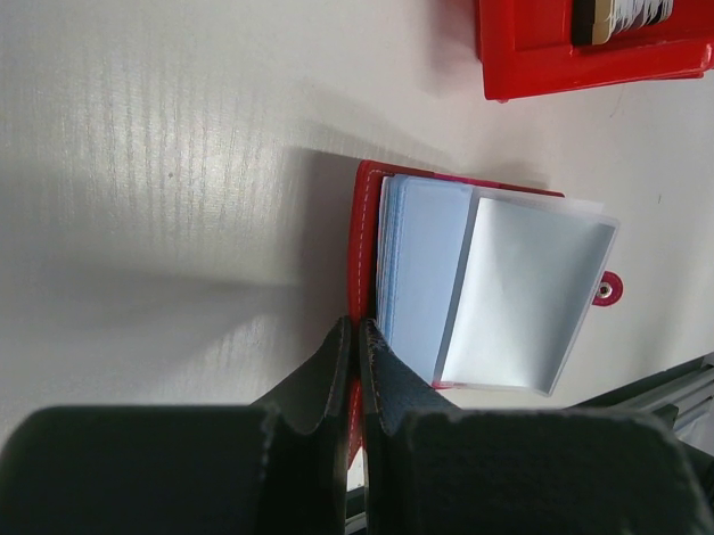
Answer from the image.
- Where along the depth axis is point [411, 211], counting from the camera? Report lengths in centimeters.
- 14.7 centimeters
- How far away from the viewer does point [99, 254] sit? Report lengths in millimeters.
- 117 millimeters
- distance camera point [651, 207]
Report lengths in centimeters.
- 33.0 centimeters
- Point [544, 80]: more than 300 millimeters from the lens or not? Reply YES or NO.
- NO
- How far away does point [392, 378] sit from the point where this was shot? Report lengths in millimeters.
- 92 millimeters
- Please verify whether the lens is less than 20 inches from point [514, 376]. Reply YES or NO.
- YES
